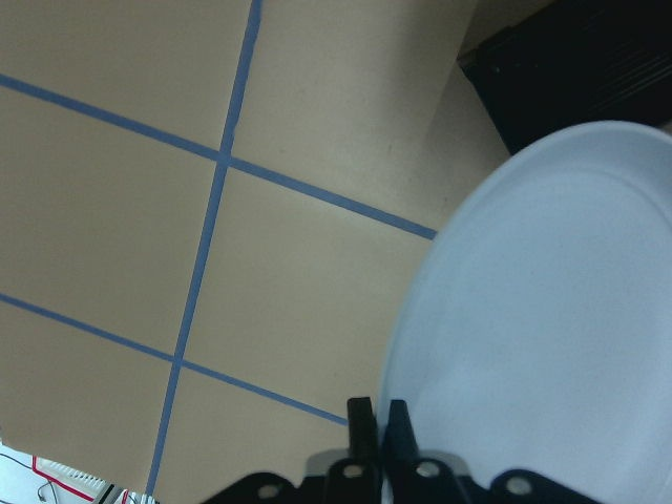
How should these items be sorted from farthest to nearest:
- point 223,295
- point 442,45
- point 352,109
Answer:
1. point 223,295
2. point 352,109
3. point 442,45

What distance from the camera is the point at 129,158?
0.43m

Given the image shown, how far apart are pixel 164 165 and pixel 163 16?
0.12m

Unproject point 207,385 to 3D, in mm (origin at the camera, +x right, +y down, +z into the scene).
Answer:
(-142, 143, 528)

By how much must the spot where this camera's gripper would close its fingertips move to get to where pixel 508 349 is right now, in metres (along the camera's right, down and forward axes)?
(0.063, -0.015, 0.057)

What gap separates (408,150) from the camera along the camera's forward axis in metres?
0.39

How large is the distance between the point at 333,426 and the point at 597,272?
1.238ft

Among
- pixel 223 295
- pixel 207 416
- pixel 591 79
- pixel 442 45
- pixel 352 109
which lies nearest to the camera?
pixel 591 79

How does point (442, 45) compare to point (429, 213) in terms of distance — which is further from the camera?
point (429, 213)

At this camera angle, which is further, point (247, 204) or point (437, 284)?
point (247, 204)

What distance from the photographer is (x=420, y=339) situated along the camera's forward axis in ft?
0.66

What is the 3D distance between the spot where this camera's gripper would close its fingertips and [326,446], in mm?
412

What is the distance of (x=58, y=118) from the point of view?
0.42 metres

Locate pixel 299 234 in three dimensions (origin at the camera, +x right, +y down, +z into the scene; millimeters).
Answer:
(-35, -17, 436)

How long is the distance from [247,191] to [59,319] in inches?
10.61

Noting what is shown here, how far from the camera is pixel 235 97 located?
1.285 feet

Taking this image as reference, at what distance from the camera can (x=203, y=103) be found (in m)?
0.40

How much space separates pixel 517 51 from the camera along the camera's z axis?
1.003ft

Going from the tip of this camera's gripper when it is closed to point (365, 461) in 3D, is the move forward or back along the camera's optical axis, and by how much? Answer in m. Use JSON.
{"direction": "back", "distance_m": 0.043}

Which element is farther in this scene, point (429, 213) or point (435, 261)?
point (429, 213)

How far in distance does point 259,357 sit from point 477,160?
288mm

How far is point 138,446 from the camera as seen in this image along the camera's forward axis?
1.926ft

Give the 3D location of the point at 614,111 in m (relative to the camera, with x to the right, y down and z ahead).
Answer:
(0.176, -0.091, 0.309)

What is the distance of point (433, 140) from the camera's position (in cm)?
38.3

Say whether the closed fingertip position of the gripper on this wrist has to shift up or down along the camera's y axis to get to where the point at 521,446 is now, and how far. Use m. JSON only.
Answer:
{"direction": "down", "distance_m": 0.034}

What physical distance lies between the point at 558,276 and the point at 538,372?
46 mm

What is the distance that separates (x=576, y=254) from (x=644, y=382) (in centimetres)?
7.9
